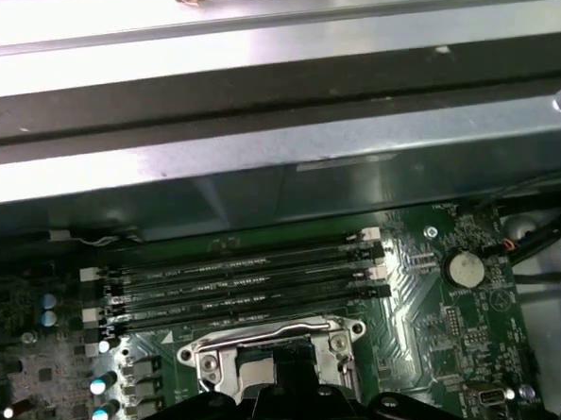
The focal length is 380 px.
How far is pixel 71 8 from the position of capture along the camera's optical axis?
24.8 cm

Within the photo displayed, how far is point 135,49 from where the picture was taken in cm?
24.7

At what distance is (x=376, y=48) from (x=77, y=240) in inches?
8.71

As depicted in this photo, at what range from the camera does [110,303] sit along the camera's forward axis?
191mm

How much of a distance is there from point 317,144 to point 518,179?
168mm

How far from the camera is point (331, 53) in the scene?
0.841 feet

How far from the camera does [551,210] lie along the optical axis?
24.3cm

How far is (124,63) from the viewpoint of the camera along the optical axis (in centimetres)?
24.5

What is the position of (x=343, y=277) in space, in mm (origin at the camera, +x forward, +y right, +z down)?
(208, 35, 37)

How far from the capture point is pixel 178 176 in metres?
0.063

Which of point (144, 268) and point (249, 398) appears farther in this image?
point (144, 268)

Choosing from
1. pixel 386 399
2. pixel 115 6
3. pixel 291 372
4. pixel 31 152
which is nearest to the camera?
pixel 31 152

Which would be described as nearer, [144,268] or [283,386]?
[283,386]

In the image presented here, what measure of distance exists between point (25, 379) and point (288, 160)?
0.688ft

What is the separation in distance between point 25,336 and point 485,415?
25.2 centimetres

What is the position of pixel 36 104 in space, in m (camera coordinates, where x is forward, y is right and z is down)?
(0.062, -0.042, -0.018)

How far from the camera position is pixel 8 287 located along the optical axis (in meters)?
0.199

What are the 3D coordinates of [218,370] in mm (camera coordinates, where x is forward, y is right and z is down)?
(193, -32, 84)

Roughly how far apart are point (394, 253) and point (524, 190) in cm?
9.2

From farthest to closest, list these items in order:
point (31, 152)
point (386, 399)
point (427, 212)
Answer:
point (427, 212), point (386, 399), point (31, 152)

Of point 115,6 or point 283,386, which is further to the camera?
point 115,6

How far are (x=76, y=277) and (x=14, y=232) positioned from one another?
6.4cm

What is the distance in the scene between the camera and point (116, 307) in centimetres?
19.4
